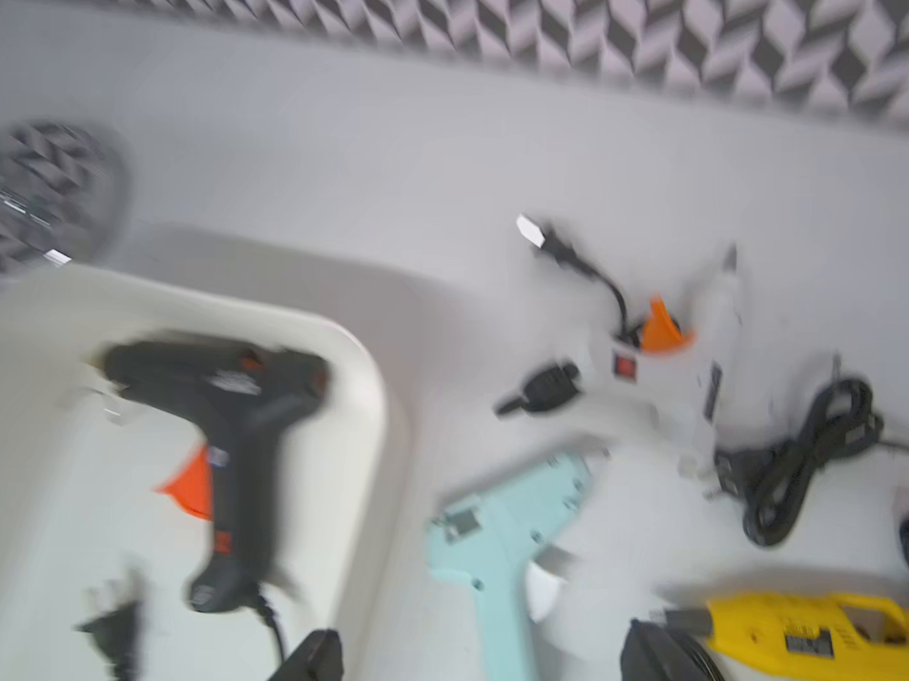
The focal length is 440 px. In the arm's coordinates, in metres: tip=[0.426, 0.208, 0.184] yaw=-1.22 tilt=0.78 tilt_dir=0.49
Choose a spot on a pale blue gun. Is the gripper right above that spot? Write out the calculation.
Pale blue gun: pixel (493, 532)
Spot straight below the gripper: (476, 574)
Offset right in the image ≈ 0.011 m
Offset up in the image ≈ 0.021 m
Image right, in the arm's axes = (cos(yaw), sin(yaw)) = (cos(-1.22), sin(-1.22)) = (0.344, -0.939)
Image up, in the arm's axes = (-sin(yaw), cos(yaw)) = (0.939, 0.344)
Move = offset right × image right + offset up × image up = 0.011 × (0.344, -0.939) + 0.021 × (0.939, 0.344) = (0.024, -0.003) m
Goal = tip + move = (0.426, 0.208) + (0.024, -0.003) = (0.450, 0.205) m
Length of the move = √(0.024² + (-0.003)²) = 0.024 m
Lined up (within 0.02 m)? 0.024 ≥ 0.02, so no
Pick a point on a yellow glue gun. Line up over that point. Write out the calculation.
Yellow glue gun: pixel (907, 674)
Spot straight below the gripper: (476, 574)
Offset right in the image ≈ 0.185 m
Offset up in the image ≈ -0.033 m
Image right, in the arm's axes = (cos(yaw), sin(yaw)) = (cos(-1.22), sin(-1.22)) = (0.344, -0.939)
Image up, in the arm's axes = (-sin(yaw), cos(yaw)) = (0.939, 0.344)
Move = offset right × image right + offset up × image up = 0.185 × (0.344, -0.939) + (-0.033) × (0.939, 0.344) = (0.033, -0.185) m
Goal = tip + move = (0.426, 0.208) + (0.033, -0.185) = (0.459, 0.023) m
Length of the move = √(0.033² + (-0.185)²) = 0.188 m
Lined up already (within 0.02 m)? 0.188 ≥ 0.02, so no
